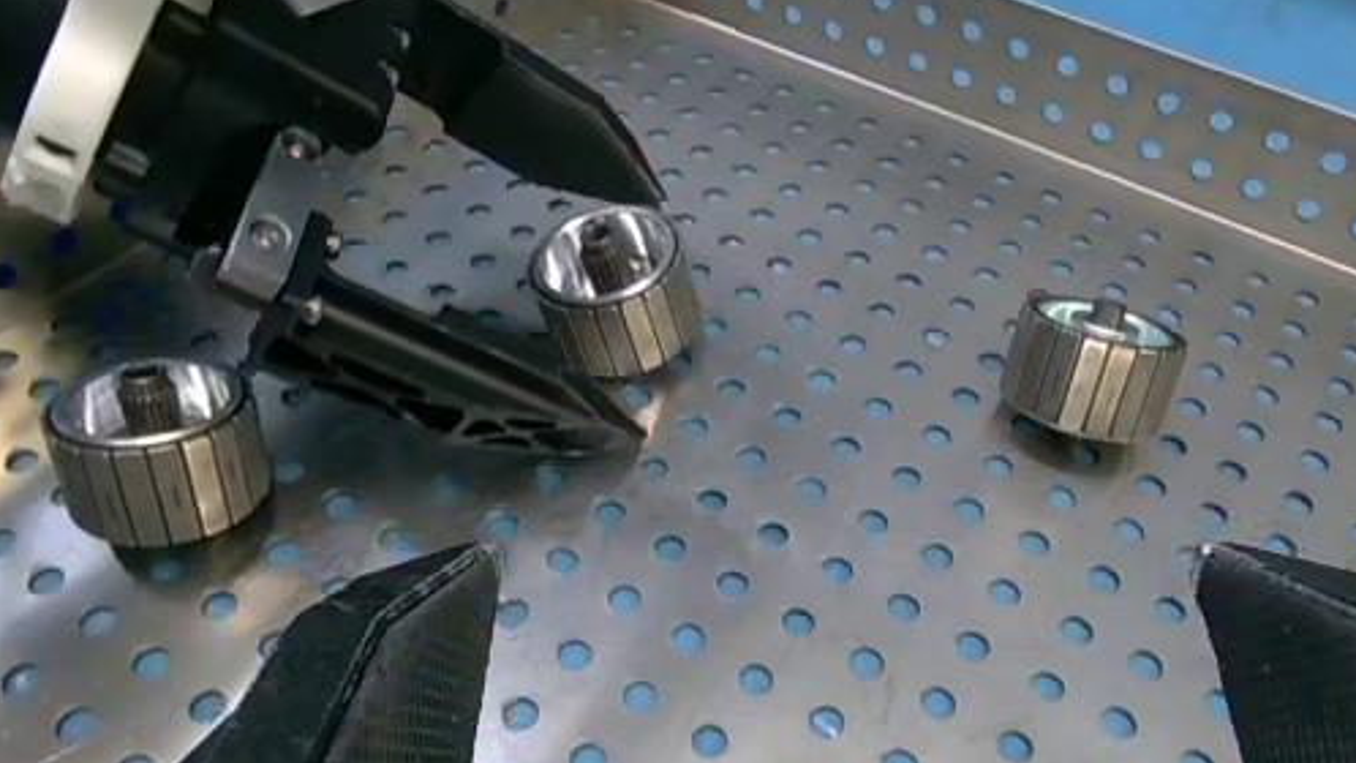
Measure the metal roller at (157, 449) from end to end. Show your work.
True size ≈ 3.4 cm
Edges: (135, 360), (181, 543)
Size in pixels = sqrt((181 - 135)^2 + (543 - 360)^2) = 189 px
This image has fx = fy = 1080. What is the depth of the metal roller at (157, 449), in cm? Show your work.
Depth = focal length * true size / size in pixels = 1080 * 3.4 / 189 = 19.4 cm
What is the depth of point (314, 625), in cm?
7.6
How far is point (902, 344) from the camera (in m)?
0.25
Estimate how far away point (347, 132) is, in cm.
17.9
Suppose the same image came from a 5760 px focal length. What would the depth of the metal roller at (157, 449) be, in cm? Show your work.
Depth = focal length * true size / size in pixels = 5760 * 3.4 / 189 = 103.6 cm
